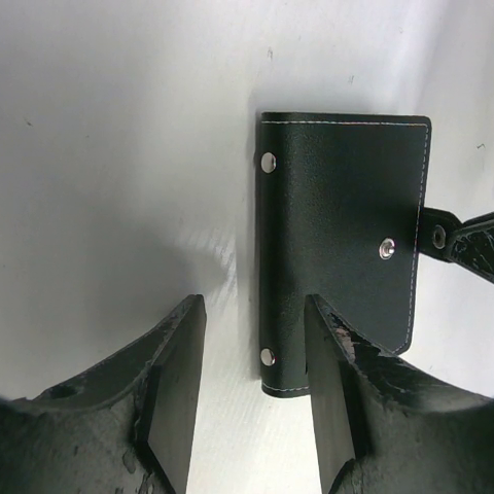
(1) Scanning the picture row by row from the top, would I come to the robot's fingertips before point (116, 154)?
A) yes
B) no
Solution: B
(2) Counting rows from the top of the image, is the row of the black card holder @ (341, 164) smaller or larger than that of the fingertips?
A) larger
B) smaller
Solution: B
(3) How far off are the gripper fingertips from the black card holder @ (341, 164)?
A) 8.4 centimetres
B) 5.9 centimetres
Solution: B
